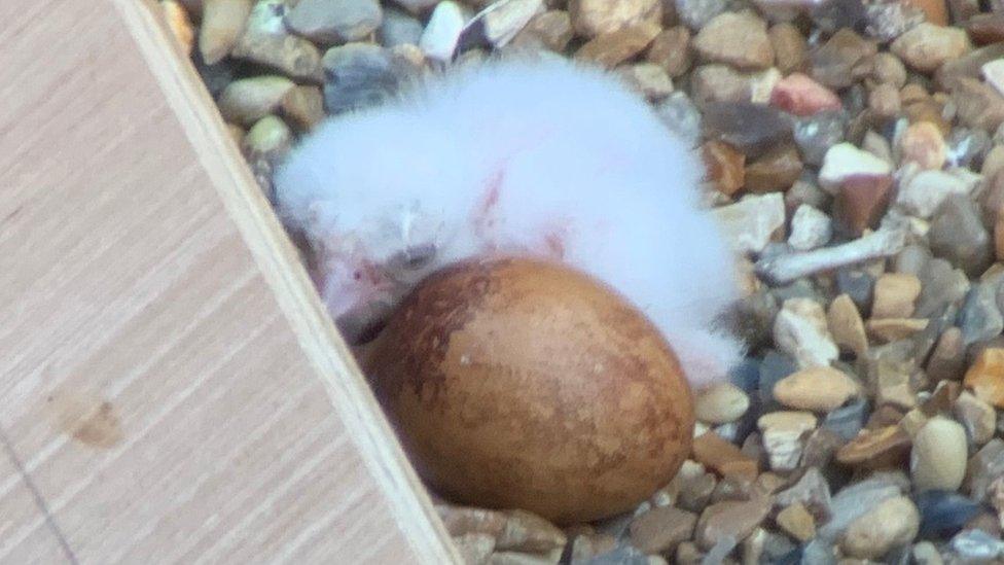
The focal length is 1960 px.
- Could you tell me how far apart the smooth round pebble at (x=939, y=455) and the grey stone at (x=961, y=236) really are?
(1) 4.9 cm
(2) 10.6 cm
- 1
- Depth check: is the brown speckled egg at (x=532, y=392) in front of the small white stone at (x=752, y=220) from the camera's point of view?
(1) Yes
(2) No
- 1
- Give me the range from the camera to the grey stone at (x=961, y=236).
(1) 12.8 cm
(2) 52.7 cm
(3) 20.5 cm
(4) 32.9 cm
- 4
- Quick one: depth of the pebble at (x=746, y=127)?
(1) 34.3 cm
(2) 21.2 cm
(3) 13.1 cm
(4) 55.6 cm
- 1
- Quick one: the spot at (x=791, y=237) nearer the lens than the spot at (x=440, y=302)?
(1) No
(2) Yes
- 1
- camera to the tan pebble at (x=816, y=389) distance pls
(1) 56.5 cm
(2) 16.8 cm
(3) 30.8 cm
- 3
